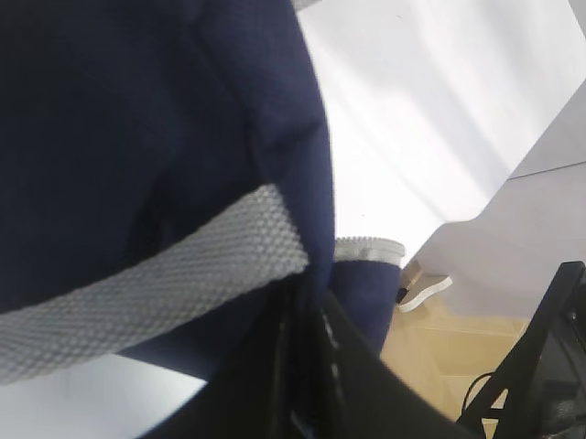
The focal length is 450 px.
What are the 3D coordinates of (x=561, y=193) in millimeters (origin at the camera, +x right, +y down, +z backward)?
(573, -24, -970)

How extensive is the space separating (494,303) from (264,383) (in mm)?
1395

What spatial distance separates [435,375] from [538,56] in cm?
117.0

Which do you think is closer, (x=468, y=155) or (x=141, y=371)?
(x=141, y=371)

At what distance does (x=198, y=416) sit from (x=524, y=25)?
0.627m

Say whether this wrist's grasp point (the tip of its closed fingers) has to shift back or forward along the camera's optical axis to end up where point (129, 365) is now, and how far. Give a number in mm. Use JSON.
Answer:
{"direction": "forward", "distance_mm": 113}

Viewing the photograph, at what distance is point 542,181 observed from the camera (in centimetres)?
97.8

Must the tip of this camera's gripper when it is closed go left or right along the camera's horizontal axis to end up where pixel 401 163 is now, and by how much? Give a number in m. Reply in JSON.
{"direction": "right", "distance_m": 0.090}

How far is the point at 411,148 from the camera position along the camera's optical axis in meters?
0.395

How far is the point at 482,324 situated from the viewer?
143.3 cm

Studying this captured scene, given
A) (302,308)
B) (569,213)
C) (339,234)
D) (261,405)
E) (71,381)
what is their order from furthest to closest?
(569,213)
(339,234)
(71,381)
(302,308)
(261,405)

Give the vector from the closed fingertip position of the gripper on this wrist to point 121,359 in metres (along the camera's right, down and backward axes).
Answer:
(-0.090, 0.048, -0.111)

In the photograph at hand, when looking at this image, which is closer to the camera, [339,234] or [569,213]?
[339,234]

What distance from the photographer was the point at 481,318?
4.600 ft

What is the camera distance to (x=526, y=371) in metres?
0.480

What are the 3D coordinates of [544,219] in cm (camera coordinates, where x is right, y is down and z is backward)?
(57.2, 3.3, -103.4)

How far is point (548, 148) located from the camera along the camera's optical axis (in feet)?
3.028

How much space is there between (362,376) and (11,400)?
0.644ft

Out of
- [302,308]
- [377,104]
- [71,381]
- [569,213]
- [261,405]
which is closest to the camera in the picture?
[261,405]

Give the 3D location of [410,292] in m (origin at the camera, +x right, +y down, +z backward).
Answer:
(0.365, 0.273, -1.402)

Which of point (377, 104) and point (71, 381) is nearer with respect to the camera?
point (71, 381)

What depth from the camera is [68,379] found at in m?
0.218

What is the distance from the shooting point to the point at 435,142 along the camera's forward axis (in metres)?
0.415

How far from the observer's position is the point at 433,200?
15.75 inches

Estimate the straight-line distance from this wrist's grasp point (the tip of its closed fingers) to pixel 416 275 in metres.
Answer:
1.400

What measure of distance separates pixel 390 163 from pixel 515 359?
0.284 meters

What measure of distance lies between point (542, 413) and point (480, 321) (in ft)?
3.327
